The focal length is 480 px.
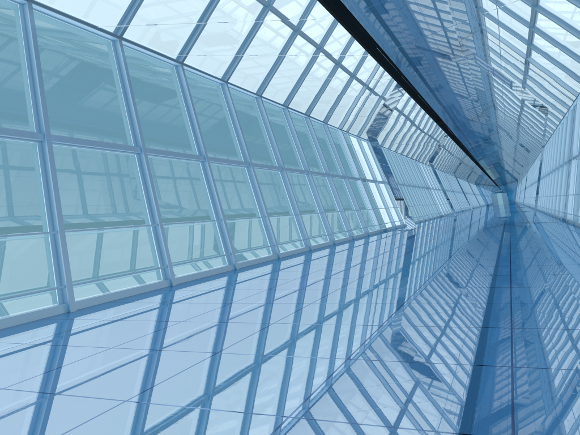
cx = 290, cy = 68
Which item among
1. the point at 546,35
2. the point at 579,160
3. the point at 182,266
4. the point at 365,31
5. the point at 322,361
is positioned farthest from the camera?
the point at 182,266

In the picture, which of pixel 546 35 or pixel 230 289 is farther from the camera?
pixel 546 35

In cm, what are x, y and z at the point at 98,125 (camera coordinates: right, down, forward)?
(-1921, 577, 4818)

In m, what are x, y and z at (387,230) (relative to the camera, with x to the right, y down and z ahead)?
(4.14, 6.90, 20.34)

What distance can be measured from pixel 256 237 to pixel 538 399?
3354 cm

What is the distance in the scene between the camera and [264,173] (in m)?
35.5

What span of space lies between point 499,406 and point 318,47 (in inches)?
255

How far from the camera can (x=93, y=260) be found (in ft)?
145

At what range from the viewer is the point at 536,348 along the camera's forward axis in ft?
10.2

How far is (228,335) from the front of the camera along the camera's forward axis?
4065 mm

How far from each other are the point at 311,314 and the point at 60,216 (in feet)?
11.9

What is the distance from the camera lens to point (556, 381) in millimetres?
2546

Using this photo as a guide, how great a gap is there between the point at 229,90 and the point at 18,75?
4814cm

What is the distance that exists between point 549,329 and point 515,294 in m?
1.52

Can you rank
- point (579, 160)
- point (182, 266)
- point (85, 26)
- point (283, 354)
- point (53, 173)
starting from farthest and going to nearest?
point (182, 266) > point (579, 160) > point (85, 26) > point (53, 173) > point (283, 354)

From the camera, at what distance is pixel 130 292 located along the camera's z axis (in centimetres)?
680

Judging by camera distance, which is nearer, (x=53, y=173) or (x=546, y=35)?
(x=53, y=173)

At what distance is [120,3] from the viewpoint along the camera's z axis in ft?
23.7

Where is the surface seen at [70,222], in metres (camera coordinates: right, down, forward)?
(-21.10, 14.88, 46.10)

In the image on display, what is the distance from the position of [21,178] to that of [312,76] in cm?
4844

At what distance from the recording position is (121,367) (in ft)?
11.1

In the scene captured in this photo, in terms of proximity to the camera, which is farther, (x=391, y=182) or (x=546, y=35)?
(x=391, y=182)

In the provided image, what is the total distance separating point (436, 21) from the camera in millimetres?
7730
